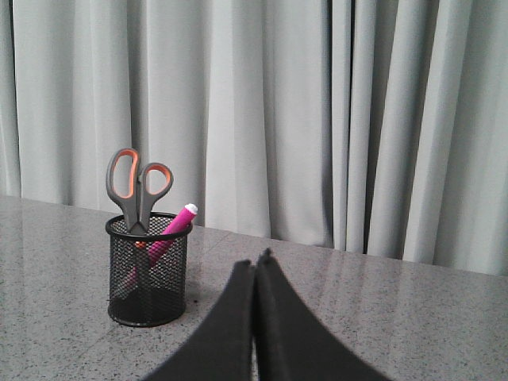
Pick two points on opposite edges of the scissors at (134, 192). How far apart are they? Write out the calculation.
True size: about 6.0 cm
Edge pixels: (107, 177), (154, 203)
Size in the image = sqrt((154 - 107)^2 + (203 - 177)^2) = 54 px
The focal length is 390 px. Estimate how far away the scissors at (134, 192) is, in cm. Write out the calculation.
Depth = focal length * true size / size in the image = 390 * 6.0 / 54 = 43.3 cm
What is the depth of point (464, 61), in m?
0.615
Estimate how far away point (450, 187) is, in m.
0.653
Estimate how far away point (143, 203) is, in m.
0.448
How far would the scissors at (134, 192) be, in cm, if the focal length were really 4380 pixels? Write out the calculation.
Depth = focal length * true size / size in the image = 4380 * 6.0 / 54 = 486.7 cm
